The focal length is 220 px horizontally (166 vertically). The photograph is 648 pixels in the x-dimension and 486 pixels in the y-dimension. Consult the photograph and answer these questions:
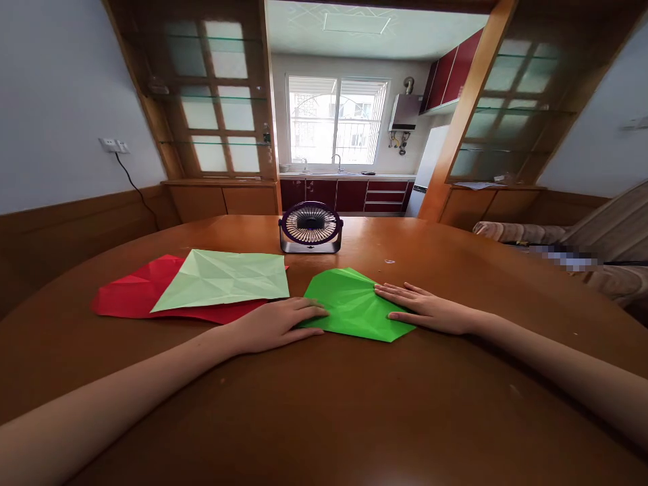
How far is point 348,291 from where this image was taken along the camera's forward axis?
0.41 m

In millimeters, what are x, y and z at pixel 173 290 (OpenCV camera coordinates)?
(-268, 113, 376)

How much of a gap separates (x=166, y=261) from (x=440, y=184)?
2.13 metres

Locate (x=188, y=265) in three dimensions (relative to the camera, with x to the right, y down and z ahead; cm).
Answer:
(-28.3, 6.3, 44.2)

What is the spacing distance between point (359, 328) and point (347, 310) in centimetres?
5.0

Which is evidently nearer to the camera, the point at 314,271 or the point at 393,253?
the point at 314,271

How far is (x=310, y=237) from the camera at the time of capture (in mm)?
555

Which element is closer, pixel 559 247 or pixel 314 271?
pixel 314 271

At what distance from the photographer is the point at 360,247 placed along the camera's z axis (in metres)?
0.64

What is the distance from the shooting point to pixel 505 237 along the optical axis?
1.52 m

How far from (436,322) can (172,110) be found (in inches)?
90.56

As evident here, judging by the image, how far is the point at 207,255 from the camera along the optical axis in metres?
0.49

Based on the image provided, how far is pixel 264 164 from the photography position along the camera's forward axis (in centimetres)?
191.1

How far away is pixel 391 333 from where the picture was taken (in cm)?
31.4

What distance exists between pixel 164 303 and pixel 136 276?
15.1cm

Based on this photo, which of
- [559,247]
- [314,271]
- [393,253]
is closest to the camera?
[314,271]

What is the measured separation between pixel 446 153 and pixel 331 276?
2.02 m

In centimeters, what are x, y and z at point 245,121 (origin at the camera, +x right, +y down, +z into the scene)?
(-60.3, -124.0, 166.0)

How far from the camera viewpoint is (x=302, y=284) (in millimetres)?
425

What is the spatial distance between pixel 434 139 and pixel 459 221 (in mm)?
1437

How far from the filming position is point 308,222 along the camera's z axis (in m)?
0.55

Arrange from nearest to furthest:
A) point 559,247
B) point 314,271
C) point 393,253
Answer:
point 314,271
point 393,253
point 559,247
